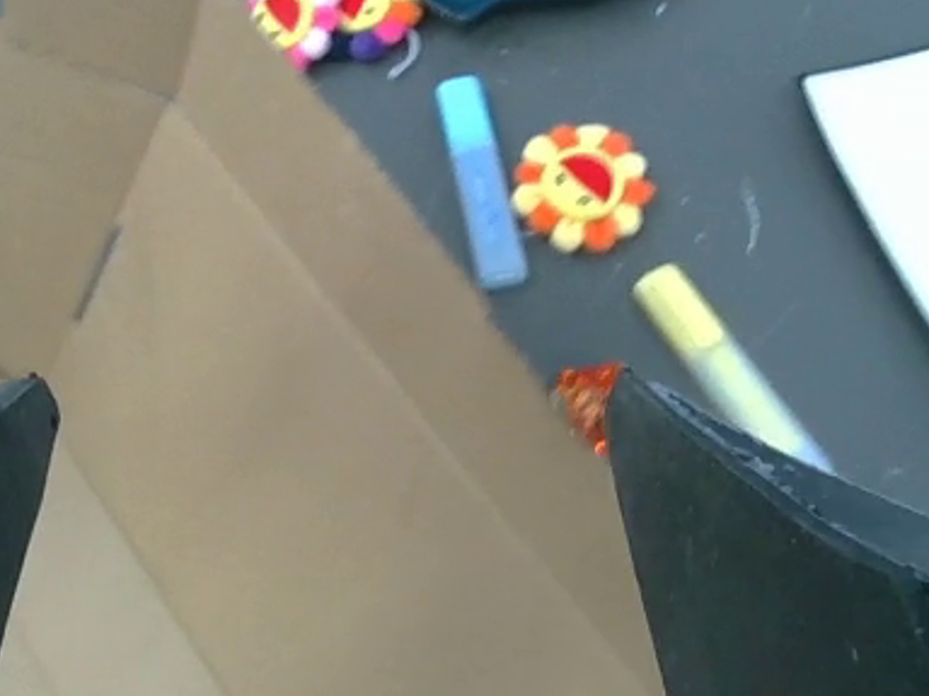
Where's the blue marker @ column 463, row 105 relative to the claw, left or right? right
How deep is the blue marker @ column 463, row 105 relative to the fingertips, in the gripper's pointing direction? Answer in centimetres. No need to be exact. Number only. 30
